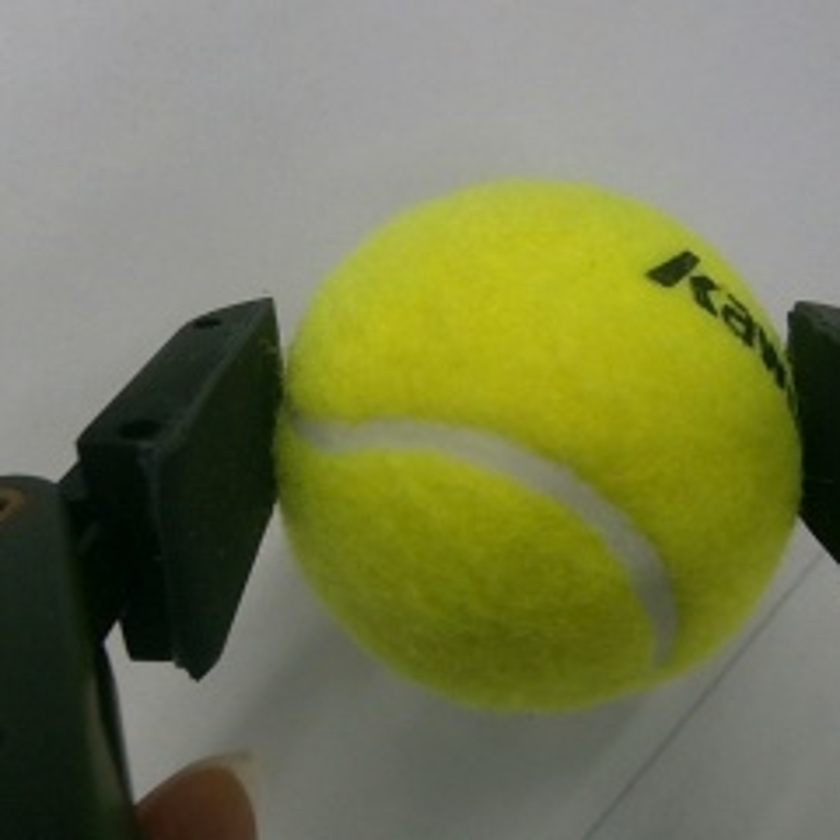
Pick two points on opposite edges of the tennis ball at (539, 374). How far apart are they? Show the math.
Actual span ≈ 5.4 cm
Edges: (539, 183), (539, 708)
Span in the image = 708 - 183 = 525 px
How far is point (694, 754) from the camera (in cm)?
13.8
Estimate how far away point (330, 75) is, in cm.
16.1
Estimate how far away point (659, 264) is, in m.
0.07
